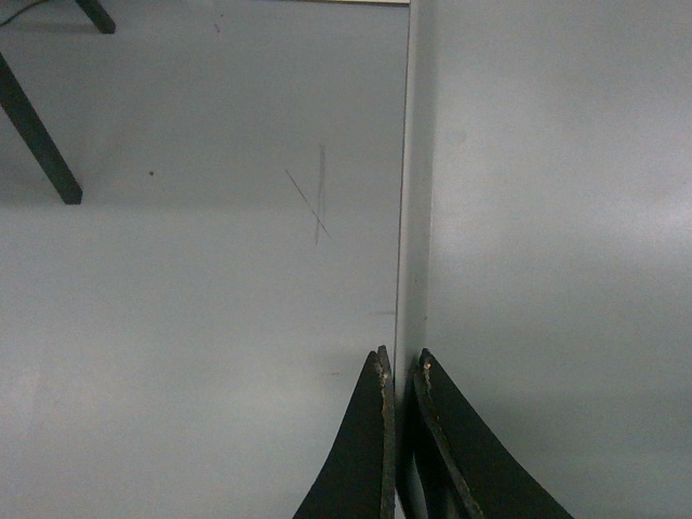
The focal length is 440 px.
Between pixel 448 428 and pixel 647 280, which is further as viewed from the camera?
pixel 647 280

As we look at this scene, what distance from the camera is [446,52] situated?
0.12m

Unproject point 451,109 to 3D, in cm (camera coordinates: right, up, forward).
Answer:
(2.5, 4.3, 11.7)

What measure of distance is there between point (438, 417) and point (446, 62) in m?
0.09

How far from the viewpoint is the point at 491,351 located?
0.349 ft

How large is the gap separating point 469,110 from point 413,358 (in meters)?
0.07

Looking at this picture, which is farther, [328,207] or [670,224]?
[328,207]

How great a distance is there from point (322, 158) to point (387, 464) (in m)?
1.07

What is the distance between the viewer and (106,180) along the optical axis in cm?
103.6

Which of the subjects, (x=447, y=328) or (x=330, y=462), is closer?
(x=330, y=462)

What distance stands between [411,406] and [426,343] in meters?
0.02

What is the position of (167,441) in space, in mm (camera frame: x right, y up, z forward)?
(-374, -343, 856)

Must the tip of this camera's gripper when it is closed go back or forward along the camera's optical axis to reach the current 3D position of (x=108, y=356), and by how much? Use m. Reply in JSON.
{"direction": "forward", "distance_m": 0.802}

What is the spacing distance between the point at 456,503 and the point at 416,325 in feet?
0.14

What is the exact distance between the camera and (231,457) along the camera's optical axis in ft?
2.81

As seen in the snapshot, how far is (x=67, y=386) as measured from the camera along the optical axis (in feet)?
2.88

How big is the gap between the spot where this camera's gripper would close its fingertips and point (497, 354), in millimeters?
26

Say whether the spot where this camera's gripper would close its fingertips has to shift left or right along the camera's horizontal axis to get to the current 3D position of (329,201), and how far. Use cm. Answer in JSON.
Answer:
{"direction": "left", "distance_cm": 7.4}

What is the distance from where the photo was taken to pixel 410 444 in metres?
0.09

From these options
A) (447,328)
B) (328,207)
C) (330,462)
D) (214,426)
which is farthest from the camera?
(328,207)

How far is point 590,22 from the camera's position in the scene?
122 mm

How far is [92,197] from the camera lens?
3.351 ft

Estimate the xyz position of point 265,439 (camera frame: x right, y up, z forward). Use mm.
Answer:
(-183, -346, 875)

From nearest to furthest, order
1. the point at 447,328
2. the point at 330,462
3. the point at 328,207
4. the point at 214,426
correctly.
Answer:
the point at 330,462 → the point at 447,328 → the point at 214,426 → the point at 328,207

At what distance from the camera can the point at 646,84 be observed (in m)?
0.12

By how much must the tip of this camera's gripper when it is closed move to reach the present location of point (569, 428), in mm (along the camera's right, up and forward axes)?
(41, -15, 2)

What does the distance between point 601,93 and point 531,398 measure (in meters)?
0.08
